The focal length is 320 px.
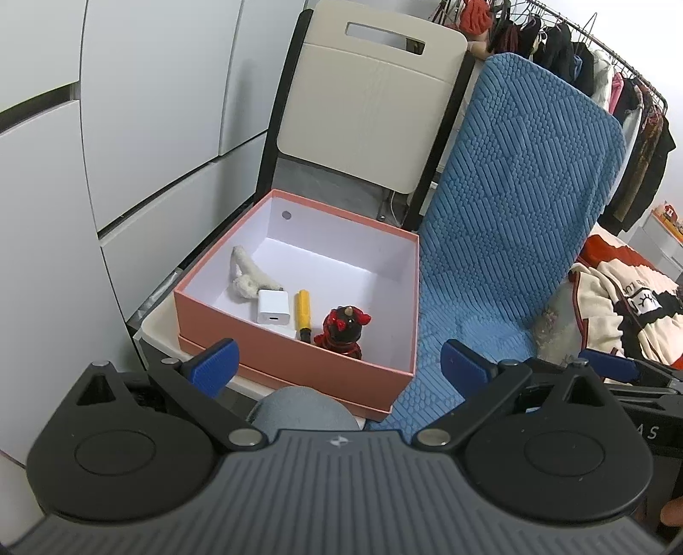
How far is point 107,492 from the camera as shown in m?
0.036

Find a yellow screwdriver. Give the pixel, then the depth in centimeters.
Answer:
(303, 314), 53.3 centimeters

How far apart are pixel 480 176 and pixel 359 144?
0.790 ft

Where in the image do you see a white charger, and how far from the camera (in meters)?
[273, 306], 0.506 meters

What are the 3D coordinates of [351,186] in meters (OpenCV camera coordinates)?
(0.072, -0.599, 2.162)

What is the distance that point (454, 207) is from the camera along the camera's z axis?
0.591m

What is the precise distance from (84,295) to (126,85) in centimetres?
32.9

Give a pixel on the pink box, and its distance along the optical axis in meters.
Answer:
[295, 354], 0.377 meters

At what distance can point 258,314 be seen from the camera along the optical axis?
1.624 ft

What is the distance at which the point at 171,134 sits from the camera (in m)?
0.478

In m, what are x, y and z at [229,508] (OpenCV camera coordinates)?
(-0.019, 0.039, 0.041)

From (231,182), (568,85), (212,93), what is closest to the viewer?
(568,85)

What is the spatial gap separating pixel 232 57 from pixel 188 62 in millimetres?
139

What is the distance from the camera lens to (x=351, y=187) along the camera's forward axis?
214.9 cm

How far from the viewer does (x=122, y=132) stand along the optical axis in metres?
0.365

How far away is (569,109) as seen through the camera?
0.435m

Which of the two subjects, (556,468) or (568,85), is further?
(568,85)

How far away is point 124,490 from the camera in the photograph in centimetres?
3.8

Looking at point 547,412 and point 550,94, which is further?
point 550,94

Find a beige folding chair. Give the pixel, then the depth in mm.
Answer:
[367,94], 539 mm

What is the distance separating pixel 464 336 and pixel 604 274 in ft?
1.255
